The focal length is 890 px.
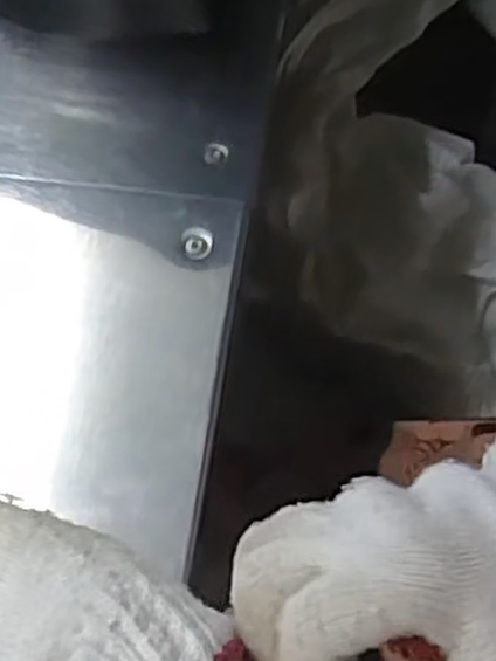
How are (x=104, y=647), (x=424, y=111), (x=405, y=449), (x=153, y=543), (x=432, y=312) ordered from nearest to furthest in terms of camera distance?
(x=104, y=647)
(x=153, y=543)
(x=405, y=449)
(x=432, y=312)
(x=424, y=111)

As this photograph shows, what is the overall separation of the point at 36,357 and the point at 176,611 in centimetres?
21.4

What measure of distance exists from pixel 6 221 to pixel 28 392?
0.336 ft

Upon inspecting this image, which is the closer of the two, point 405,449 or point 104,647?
point 104,647

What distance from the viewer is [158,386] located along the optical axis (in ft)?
1.517

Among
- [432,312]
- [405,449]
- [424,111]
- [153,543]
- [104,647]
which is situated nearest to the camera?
[104,647]

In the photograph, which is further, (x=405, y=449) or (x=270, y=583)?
(x=405, y=449)

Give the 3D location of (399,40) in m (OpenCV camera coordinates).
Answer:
(0.137, -0.260, 0.792)

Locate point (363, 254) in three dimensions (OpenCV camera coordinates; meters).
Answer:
(0.103, -0.067, 0.782)

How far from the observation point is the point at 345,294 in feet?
2.582

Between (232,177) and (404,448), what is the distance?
232mm

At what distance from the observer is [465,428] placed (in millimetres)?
607

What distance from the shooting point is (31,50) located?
564 mm

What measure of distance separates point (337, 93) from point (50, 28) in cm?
28.2

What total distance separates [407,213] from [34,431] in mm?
444

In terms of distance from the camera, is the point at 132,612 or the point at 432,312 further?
the point at 432,312

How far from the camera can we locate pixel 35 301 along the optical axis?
0.486 meters

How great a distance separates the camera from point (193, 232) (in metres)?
0.499

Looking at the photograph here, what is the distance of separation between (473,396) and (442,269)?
122 millimetres

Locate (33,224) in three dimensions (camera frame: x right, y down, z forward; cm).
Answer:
(-11.7, -5.8, 50.0)

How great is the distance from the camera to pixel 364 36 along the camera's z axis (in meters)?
0.787

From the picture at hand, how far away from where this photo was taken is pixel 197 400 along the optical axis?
45.9cm

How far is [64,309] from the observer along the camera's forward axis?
18.95 inches
